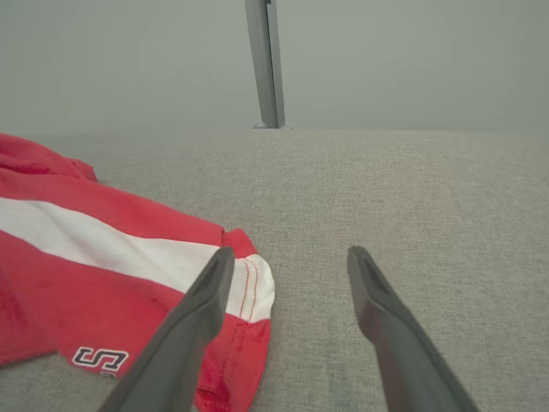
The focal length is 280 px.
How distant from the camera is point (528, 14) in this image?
444mm

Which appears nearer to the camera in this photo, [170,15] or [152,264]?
[152,264]

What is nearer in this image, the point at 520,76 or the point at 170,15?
the point at 520,76

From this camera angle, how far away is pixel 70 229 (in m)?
0.156

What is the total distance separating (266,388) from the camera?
0.129 meters

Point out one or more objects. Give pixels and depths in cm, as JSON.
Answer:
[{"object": "logo", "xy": [99, 358], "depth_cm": 12.9}]

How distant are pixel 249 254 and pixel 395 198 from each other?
5.29 inches

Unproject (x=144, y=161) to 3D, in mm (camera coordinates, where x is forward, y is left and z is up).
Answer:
(319, 143, 49)

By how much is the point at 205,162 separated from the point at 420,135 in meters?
0.253

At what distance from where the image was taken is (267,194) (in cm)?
24.9

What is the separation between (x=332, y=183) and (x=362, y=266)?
168 millimetres

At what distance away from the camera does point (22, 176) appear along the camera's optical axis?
17.5 centimetres

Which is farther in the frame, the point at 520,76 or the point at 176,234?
the point at 520,76

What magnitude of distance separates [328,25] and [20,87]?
0.809 metres

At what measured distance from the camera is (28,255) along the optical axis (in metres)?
0.146

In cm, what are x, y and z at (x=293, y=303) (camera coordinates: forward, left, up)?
(16.2, -1.1, -5.8)

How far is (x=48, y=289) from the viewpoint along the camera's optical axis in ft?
0.456

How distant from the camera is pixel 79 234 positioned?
6.05 inches
